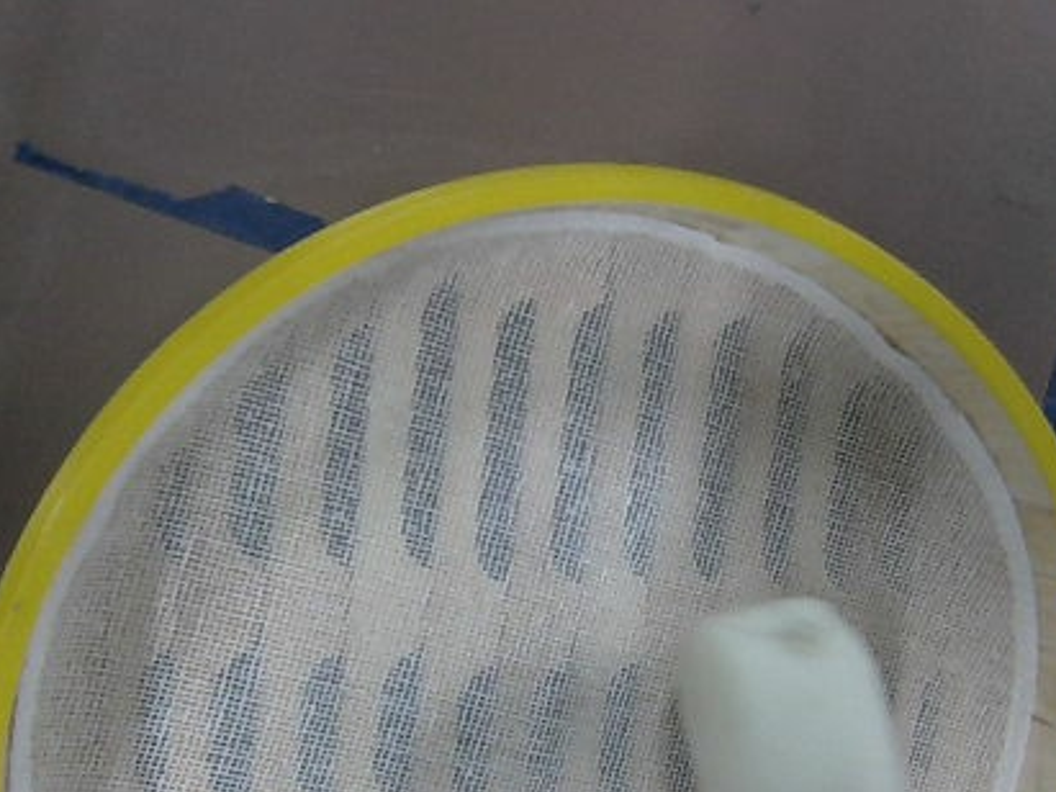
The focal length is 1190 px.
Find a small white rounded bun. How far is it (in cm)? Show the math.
Location: (792, 739)
Edges: (690, 753), (887, 707)
Span in the image = √((887 − 690)² + (753 − 707)²) = 202 px
True span ≈ 3.5 cm
Distance from the camera = focal length × true span / span in the image = 1190 × 3.5 / 202 = 20.6 cm
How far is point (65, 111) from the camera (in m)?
0.232
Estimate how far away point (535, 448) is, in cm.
20.5
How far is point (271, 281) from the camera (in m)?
0.194
